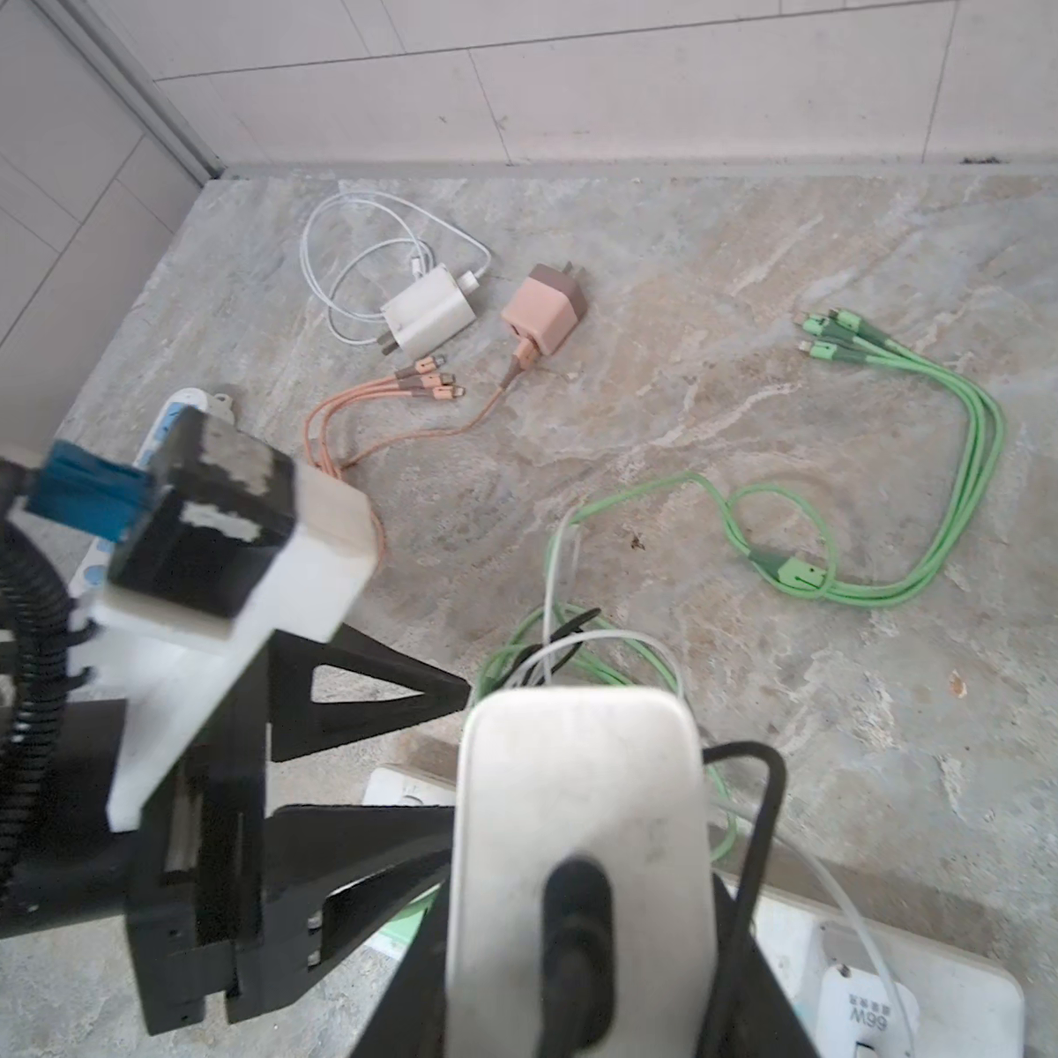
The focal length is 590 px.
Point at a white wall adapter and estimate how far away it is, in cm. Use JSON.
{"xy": [426, 315], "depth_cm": 43.7}
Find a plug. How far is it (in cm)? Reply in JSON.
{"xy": [576, 778], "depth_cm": 7.6}
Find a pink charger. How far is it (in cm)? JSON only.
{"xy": [545, 315], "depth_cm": 40.4}
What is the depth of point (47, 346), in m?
0.609
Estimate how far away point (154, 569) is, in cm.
12.0
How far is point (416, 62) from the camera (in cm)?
48.5
